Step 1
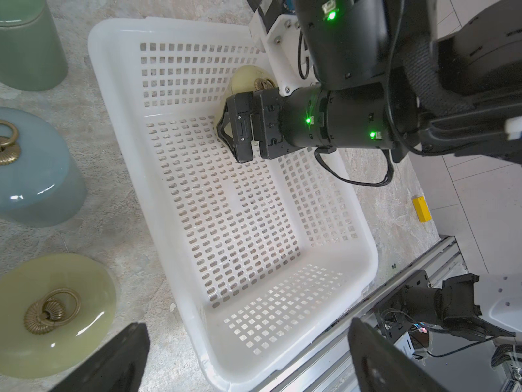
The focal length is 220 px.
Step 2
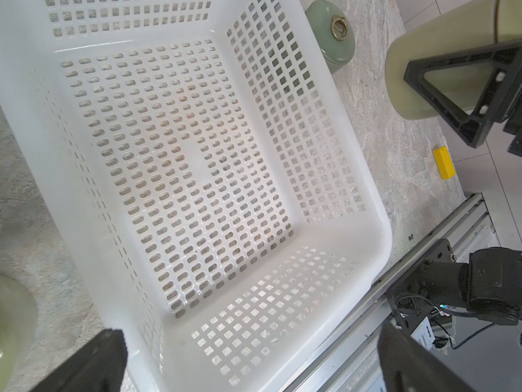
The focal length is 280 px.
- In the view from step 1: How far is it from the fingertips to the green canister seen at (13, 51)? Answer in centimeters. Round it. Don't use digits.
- Thirty-one centimetres.
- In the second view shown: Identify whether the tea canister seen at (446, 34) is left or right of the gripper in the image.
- Right.
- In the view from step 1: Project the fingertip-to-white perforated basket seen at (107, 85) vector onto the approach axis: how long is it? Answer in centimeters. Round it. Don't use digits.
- Sixteen centimetres.
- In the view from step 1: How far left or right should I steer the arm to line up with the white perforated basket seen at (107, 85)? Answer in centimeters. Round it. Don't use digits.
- Left thirteen centimetres.
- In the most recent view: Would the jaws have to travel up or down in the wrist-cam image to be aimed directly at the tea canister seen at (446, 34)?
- Up.
